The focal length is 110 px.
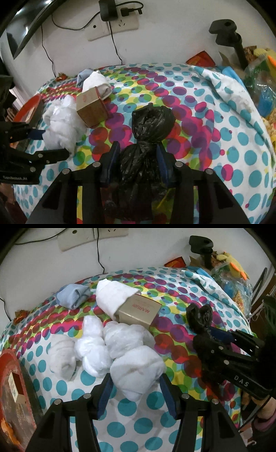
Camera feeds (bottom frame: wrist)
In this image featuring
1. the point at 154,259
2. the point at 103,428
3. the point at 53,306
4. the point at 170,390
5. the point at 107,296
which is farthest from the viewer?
the point at 154,259

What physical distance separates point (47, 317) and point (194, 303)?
34.7 cm

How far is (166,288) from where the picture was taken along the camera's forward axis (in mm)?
218

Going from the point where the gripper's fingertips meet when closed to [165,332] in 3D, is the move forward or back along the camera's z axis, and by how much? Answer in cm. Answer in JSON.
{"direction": "forward", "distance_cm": 3.6}

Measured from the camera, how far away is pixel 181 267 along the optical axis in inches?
11.22

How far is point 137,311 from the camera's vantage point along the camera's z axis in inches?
4.98

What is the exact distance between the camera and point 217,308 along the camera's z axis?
0.20 metres

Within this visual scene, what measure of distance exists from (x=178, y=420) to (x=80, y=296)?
259mm

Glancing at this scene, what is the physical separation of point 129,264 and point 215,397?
38.0cm

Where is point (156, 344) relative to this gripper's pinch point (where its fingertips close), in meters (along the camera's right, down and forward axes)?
(0.031, -0.039, 0.027)

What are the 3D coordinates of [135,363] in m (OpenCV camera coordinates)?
(-0.001, 0.016, 0.100)

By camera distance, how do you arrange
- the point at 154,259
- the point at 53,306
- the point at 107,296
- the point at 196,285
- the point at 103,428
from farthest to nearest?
the point at 154,259, the point at 196,285, the point at 53,306, the point at 107,296, the point at 103,428

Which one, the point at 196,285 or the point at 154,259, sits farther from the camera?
the point at 154,259

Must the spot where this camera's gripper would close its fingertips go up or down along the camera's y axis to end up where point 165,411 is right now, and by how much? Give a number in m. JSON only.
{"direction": "down", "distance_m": 0.051}

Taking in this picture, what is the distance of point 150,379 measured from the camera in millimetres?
101

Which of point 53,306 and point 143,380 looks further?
point 53,306

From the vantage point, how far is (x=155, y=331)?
167mm

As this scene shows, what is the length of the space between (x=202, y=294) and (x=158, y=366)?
235mm

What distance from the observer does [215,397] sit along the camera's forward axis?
122 mm

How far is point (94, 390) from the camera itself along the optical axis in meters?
0.08

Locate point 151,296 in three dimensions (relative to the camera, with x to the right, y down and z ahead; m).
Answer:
(0.033, -0.107, 0.203)

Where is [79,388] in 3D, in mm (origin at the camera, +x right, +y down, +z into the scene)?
(-81, 59, 126)

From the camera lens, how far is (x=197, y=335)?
139mm

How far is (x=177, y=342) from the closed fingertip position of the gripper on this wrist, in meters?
0.08

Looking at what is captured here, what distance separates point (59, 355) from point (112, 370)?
0.243 ft

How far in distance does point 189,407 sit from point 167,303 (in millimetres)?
193

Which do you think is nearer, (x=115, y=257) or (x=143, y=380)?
(x=143, y=380)
